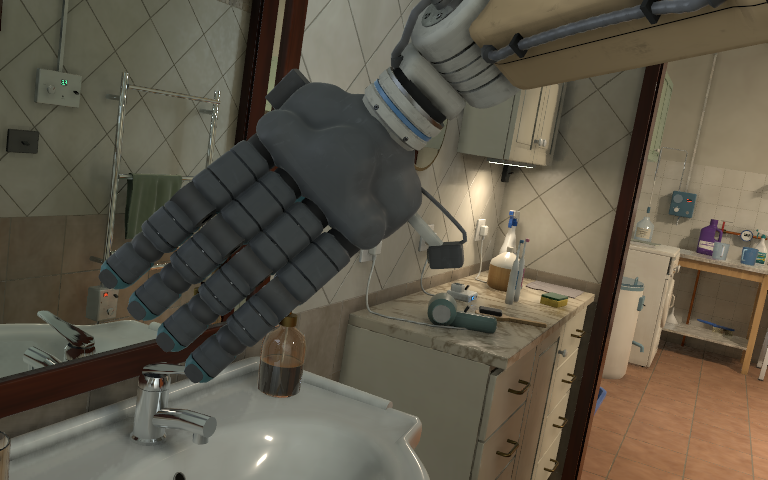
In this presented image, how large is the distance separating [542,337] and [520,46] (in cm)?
167.1

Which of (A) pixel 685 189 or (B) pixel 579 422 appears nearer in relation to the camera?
(B) pixel 579 422

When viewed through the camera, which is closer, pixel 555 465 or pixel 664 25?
pixel 664 25

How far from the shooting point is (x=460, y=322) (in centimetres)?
187.3

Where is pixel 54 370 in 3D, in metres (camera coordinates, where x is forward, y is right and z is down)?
(0.997, -0.468, 0.185)

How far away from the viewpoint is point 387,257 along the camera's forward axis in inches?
79.19

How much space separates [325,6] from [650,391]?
12.402 ft

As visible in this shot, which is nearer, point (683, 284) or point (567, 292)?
point (567, 292)

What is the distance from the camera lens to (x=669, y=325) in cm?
561.7

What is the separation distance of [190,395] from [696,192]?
5406 mm

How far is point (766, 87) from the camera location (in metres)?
5.514

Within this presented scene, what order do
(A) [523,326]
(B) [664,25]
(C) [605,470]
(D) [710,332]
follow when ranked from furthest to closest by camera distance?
(D) [710,332] > (C) [605,470] > (A) [523,326] > (B) [664,25]

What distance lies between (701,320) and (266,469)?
17.251 ft

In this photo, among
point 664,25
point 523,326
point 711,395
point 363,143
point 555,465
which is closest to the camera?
point 664,25

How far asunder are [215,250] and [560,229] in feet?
8.148

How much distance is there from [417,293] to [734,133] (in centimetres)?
445.5

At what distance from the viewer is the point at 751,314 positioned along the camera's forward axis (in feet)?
18.206

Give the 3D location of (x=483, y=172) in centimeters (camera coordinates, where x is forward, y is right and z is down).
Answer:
(262.2, 37.1, -25.2)

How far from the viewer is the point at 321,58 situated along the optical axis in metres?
1.502

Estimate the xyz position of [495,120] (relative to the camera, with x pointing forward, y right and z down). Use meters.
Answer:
(2.259, 0.359, -0.384)

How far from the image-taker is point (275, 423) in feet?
4.048

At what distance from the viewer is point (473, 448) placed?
1.728m

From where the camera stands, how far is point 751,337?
17.110 ft
